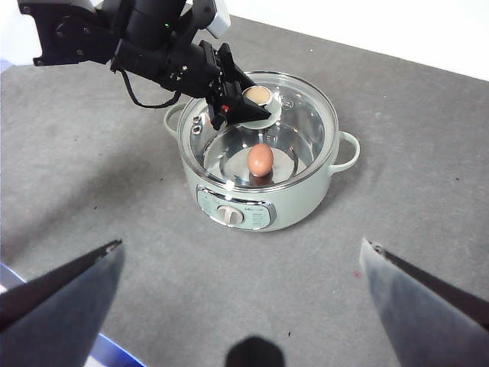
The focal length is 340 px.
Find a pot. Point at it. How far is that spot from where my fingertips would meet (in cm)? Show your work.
Where the fingertips would meet: at (250, 249), depth ~ 13.4 cm
Pot: at (304, 138), depth ~ 58.9 cm
Forward = object depth - fingertip depth = 58.9 - 13.4 = 45.5 cm
Right of the fingertips ~ 9.2 cm
Down from the fingertips ~ -10.2 cm
Total distance = sqrt(forward**2 + right**2 + down**2) = sqrt(45.5**2 + 9.2**2 + (-10.2)**2) = 47.5 cm
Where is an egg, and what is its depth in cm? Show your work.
Pixel: (260, 154)
Edges: (260, 143), (260, 177)
Apparent size = 177 - 143 = 34 px
Physical size ~ 5.5 cm
Depth = focal length * physical size / apparent size = 340 * 5.5 / 34 = 55.0 cm
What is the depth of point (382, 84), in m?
0.741
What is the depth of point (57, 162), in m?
0.675
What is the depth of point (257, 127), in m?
0.479
